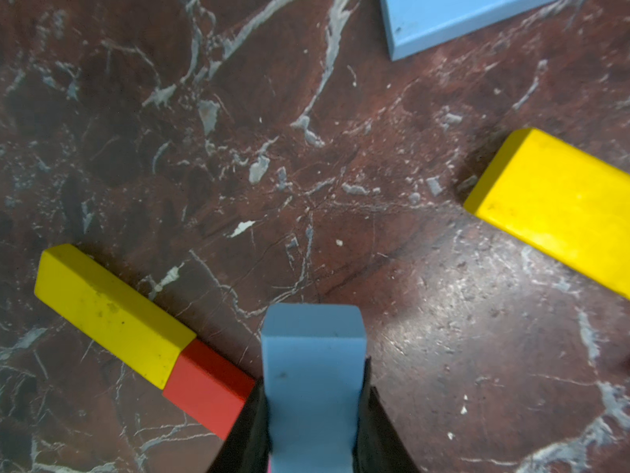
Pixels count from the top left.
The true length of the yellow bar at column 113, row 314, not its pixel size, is nine centimetres.
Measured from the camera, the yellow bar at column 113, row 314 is fourteen centimetres away.
